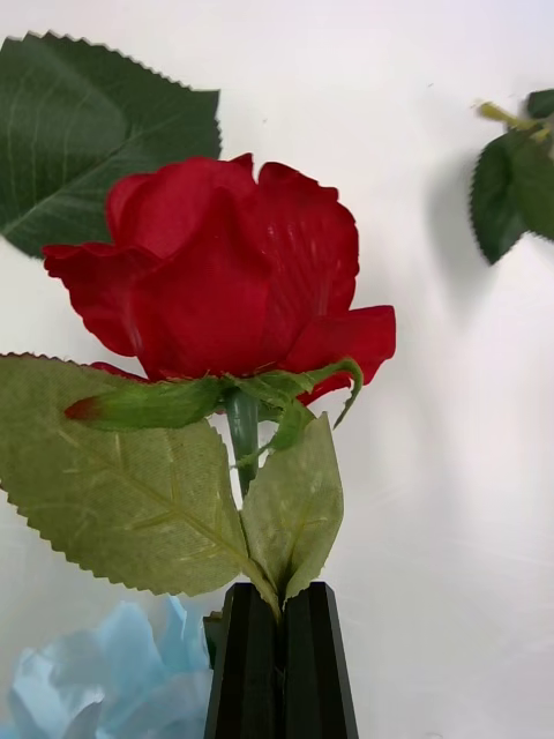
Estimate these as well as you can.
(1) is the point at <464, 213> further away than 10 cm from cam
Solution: Yes
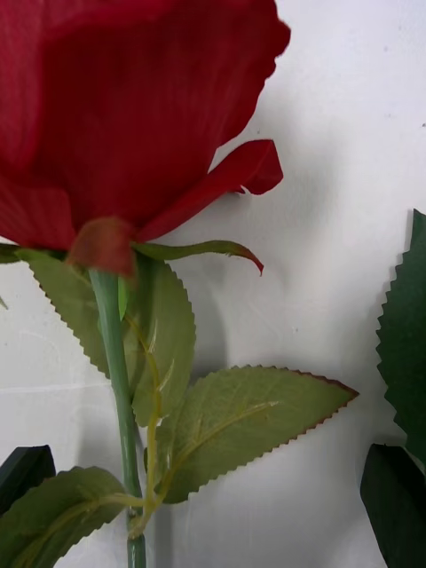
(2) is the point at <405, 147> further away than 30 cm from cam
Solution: No
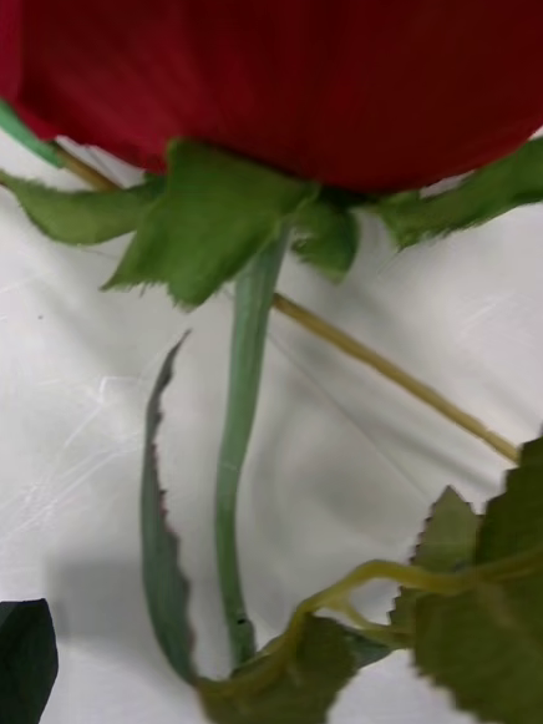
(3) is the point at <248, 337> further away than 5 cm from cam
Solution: Yes
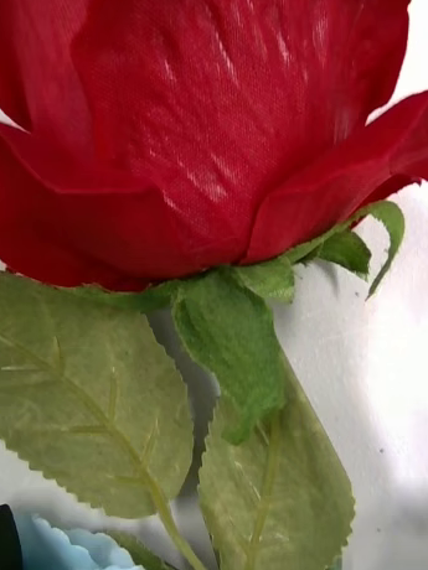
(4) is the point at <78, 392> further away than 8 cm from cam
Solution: Yes
